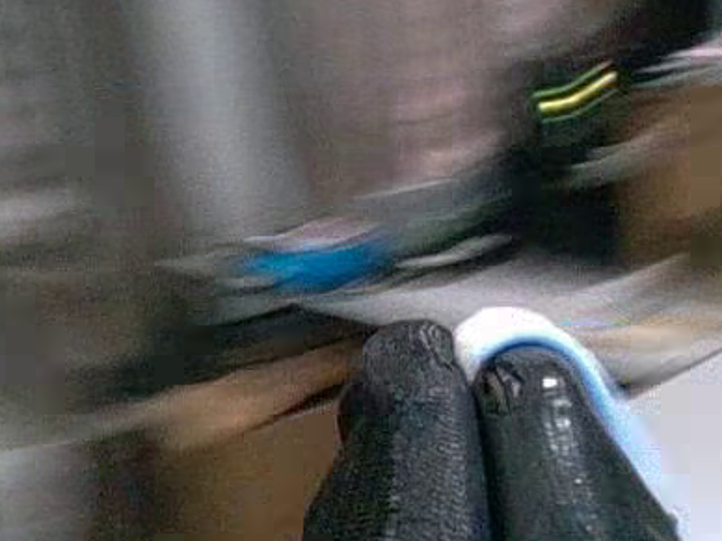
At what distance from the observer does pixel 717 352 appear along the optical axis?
2.932ft

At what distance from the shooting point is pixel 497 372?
83 mm

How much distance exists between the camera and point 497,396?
0.079 m

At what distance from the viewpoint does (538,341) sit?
0.089 m

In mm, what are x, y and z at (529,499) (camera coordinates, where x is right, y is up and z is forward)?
(15, -20, 65)

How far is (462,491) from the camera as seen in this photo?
64 millimetres

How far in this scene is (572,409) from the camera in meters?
0.074

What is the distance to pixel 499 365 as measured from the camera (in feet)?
0.278

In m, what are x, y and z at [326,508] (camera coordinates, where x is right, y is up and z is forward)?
(-0.003, -0.021, 0.067)

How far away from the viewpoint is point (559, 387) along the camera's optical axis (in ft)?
0.256

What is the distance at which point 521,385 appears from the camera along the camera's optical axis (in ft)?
0.260
